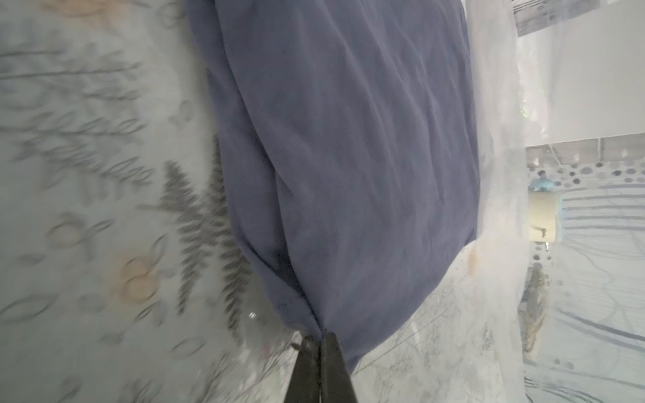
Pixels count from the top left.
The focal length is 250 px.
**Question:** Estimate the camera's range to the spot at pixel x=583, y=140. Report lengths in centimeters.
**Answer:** 36.2 cm.

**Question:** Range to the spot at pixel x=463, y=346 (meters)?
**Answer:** 0.295 m.

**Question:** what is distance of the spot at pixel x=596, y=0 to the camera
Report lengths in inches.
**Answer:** 14.9 in.

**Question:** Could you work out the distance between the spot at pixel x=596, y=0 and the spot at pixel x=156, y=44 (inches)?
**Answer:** 23.0 in.

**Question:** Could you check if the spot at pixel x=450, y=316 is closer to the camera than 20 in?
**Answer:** Yes.

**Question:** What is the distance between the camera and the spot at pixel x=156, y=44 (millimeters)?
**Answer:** 81 mm.

